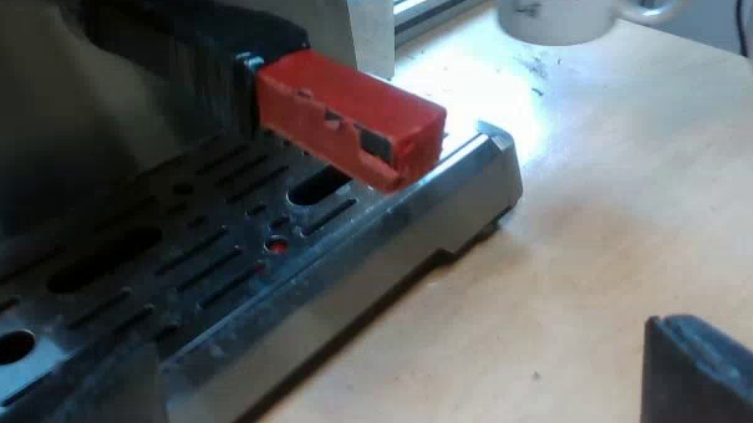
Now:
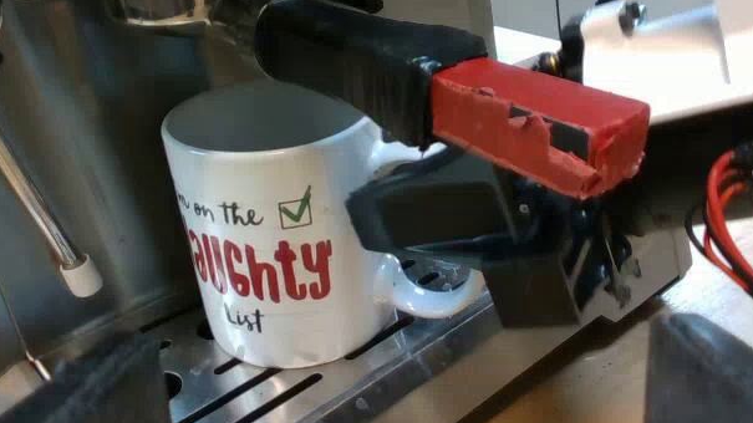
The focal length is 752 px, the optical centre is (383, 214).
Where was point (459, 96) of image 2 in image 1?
[281, 95]
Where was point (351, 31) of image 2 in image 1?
[177, 16]
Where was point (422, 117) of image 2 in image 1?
[249, 111]
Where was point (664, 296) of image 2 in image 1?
[498, 222]
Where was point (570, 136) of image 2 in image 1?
[376, 142]
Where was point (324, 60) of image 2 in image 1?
[152, 42]
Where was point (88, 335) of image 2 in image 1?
out of view
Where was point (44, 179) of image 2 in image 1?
out of view
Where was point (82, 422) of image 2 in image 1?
on the gripper
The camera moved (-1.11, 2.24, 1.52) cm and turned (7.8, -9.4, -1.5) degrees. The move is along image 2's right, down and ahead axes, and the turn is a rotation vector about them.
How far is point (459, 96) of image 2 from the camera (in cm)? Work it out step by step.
Same point in image 1: (281, 95)
Lens distortion: small
Without the rotation = (281, 95) rotated by (-7.8, 9.4, 1.5) degrees = (407, 198)
Parallax in y = 198 - 96 = 102 px
Pixels from centre = 198 - 214 = -16 px
Depth = (focal length * move down - pixels from centre * move ahead) / parallax = (752 * 2.24 - (-16) * 1.52) / 102 = (1684.48 - (-24.32)) / 102 = 1708.8 / 102 = 16.8 cm
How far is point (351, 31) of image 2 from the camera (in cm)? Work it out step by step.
Same point in image 1: (177, 16)
Lens distortion: small
Without the rotation = (177, 16) rotated by (-7.8, 9.4, 1.5) degrees = (312, 123)
Parallax in y = 123 - 31 = 92 px
Pixels from centre = 123 - 214 = -91 px
Depth = (focal length * move down - pixels from centre * move ahead) / parallax = (752 * 2.24 - (-91) * 1.52) / 92 = (1684.48 - (-138.32)) / 92 = 1822.8 / 92 = 19.8 cm
